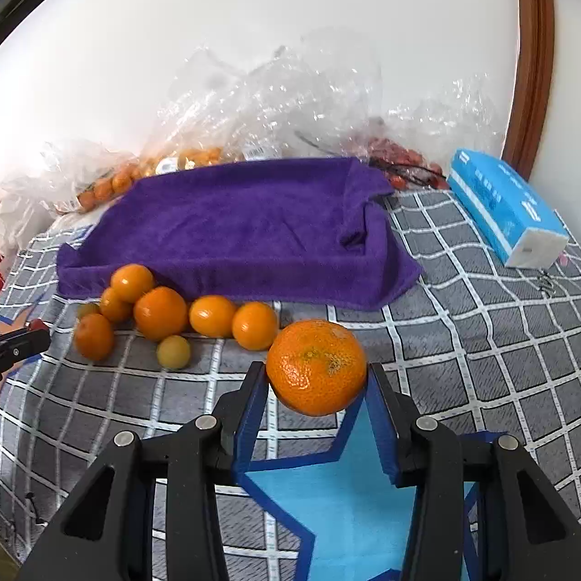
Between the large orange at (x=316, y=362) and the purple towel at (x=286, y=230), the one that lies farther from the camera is the purple towel.
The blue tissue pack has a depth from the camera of 200 mm.
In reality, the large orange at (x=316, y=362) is 40 mm wide.
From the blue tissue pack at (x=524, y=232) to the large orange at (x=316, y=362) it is 229 mm.
